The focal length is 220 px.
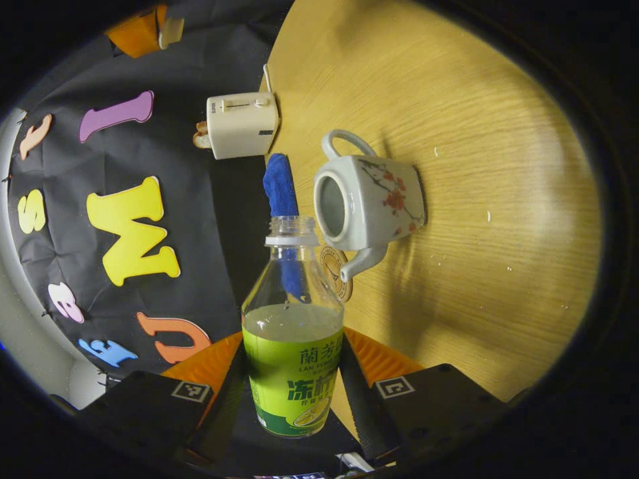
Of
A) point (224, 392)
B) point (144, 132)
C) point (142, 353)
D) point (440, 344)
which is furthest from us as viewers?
point (142, 353)

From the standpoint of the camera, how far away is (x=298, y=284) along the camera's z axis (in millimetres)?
95

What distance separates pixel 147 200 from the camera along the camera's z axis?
0.407 metres

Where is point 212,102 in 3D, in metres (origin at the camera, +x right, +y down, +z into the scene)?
(-0.181, -0.290, 0.274)

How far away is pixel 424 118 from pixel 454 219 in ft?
0.266

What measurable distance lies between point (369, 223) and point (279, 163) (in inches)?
12.35

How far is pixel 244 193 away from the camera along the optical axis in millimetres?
517

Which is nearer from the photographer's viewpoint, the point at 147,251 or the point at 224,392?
the point at 224,392

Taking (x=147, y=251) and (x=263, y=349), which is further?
(x=147, y=251)

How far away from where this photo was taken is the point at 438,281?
139 mm

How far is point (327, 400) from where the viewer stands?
0.093 meters

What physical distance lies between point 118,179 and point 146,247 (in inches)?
9.51

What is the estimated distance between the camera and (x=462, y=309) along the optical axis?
0.118m

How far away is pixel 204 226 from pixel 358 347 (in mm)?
501

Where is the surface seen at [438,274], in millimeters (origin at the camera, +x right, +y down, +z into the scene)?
(89, 28, 138)

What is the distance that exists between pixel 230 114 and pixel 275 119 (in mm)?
84

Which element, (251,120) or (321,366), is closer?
(321,366)

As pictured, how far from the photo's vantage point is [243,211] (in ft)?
1.709

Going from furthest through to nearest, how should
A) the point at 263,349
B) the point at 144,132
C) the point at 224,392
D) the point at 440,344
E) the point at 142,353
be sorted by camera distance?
1. the point at 142,353
2. the point at 144,132
3. the point at 440,344
4. the point at 263,349
5. the point at 224,392

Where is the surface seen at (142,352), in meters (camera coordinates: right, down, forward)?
(-0.630, 0.482, 0.463)

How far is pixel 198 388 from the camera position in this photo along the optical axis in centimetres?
5.0

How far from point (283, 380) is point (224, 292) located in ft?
1.681

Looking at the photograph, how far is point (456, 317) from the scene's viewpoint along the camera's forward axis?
0.399 feet
